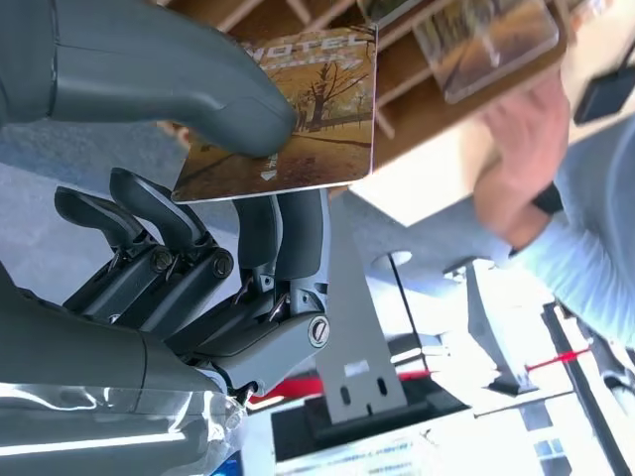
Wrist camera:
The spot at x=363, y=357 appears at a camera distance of 1010 mm.
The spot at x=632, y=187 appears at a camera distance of 615 mm.
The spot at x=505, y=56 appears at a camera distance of 185 mm.
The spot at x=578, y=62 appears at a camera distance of 392 mm.
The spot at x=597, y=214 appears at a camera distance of 619 mm.
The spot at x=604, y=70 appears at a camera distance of 409 mm.
